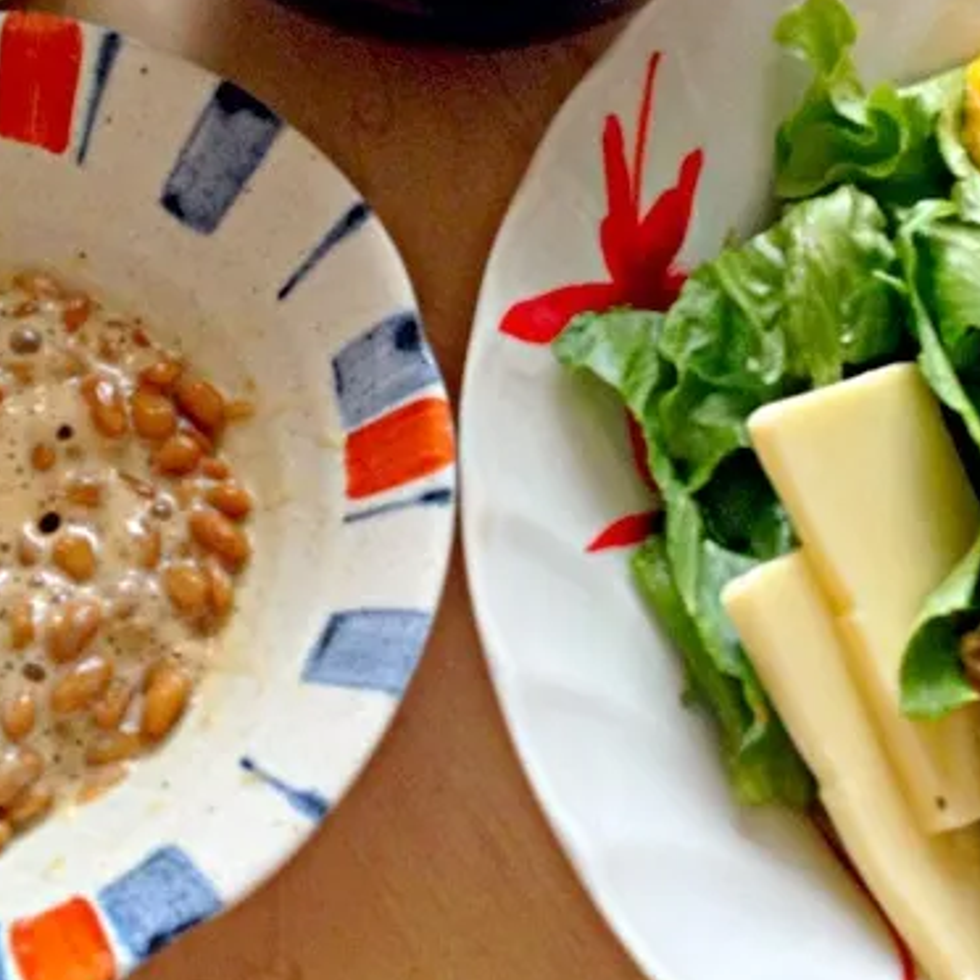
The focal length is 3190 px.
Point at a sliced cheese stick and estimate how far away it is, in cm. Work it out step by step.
Location: (886, 557)
Opposite edges: (839, 383), (954, 825)
Span in pixels = sqrt((954 - 839)^2 + (825 - 383)^2) = 457 px
True span ≈ 7.1 cm
Distance = focal length * true span / span in pixels = 3190 * 7.1 / 457 = 49.6 cm
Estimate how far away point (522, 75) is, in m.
0.568
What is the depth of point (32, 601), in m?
0.496
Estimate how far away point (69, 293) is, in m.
0.530
